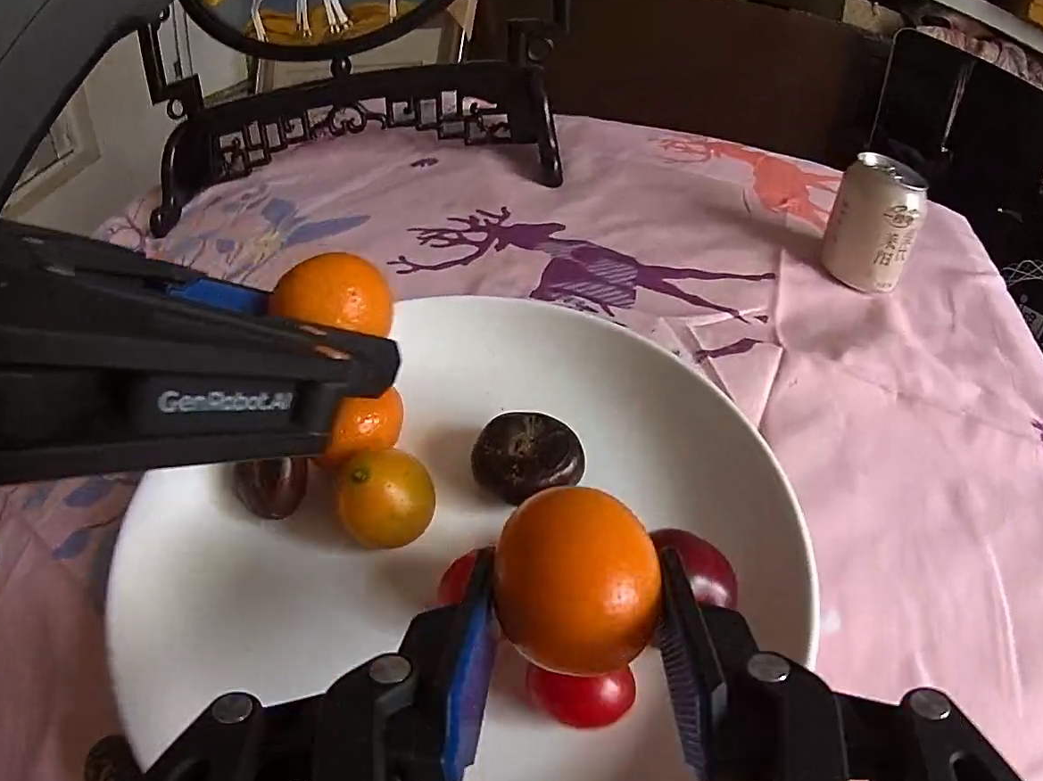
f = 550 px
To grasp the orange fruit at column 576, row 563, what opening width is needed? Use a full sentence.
Width-wise, the orange fruit at column 576, row 563 comes in at 3.2 cm.
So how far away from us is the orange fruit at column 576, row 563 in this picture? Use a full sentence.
The distance from the camera to the orange fruit at column 576, row 563 is 10.0 cm.
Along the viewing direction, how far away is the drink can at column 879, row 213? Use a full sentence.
The distance from the camera to the drink can at column 879, row 213 is 30.1 cm.
